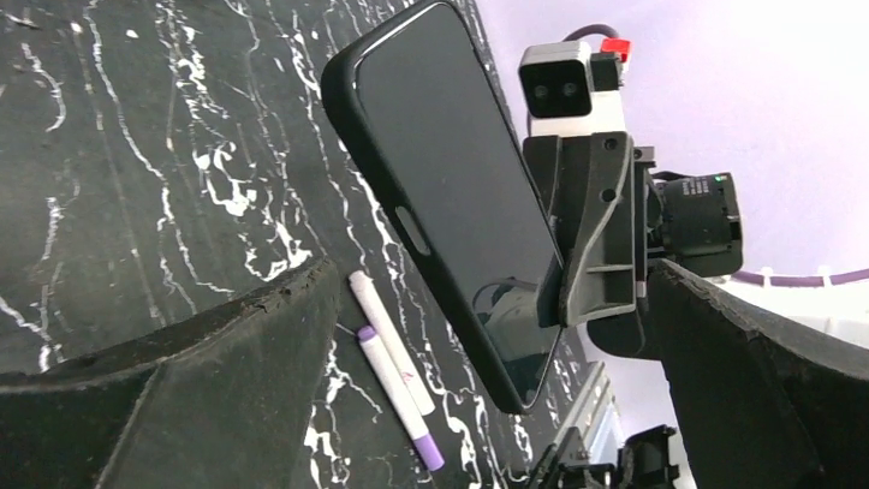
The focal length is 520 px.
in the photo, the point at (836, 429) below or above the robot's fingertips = Below
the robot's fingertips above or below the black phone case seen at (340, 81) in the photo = Below
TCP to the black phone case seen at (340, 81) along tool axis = 3 centimetres
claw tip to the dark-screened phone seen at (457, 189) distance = 3 centimetres
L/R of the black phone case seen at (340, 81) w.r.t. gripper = Left
